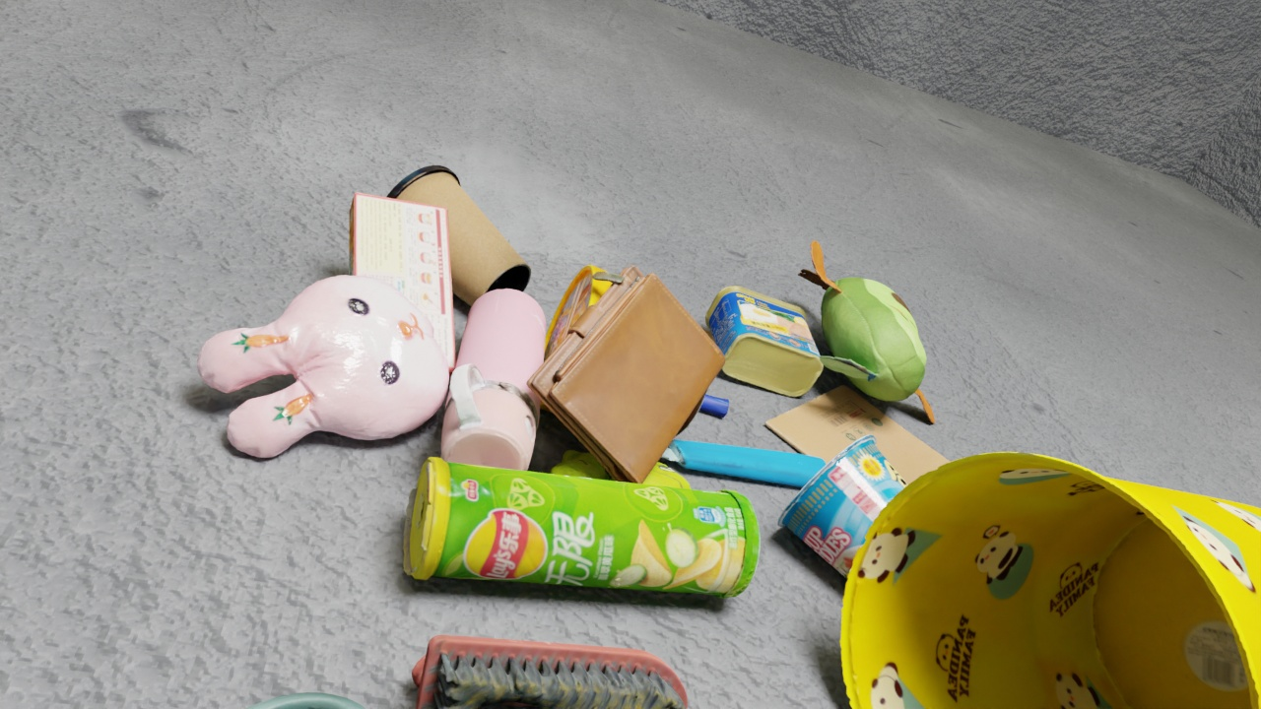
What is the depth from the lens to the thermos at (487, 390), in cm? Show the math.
Edges: (509, 288), (483, 465)
Actual size parallel to the image plane ~ 13.0 cm
Apparent size = sqrt((509 - 483)**2 + (465 - 288)**2) = 179 px
Focal length ~ 900 px
Distance = focal length * actual size / apparent size = 900 * 13.0 / 179 = 65.4 cm
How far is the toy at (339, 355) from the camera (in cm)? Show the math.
Edges: (225, 429), (438, 341)
Actual size parallel to the image plane ~ 15.6 cm
Apparent size = sqrt((438 - 225)**2 + (429 - 341)**2) = 230 px
Distance = focal length * actual size / apparent size = 900 * 15.6 / 230 = 61.0 cm
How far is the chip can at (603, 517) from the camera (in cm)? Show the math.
Edges: (405, 517), (759, 538)
Actual size parallel to the image plane ~ 22.2 cm
Apparent size = sqrt((759 - 405)**2 + (538 - 517)**2) = 355 px
Distance = focal length * actual size / apparent size = 900 * 22.2 / 355 = 56.3 cm
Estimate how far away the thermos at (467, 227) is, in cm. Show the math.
Edges: (423, 167), (522, 290)
Actual size parallel to the image plane ~ 14.3 cm
Apparent size = sqrt((522 - 423)**2 + (290 - 167)**2) = 158 px
Distance = focal length * actual size / apparent size = 900 * 14.3 / 158 = 81.5 cm
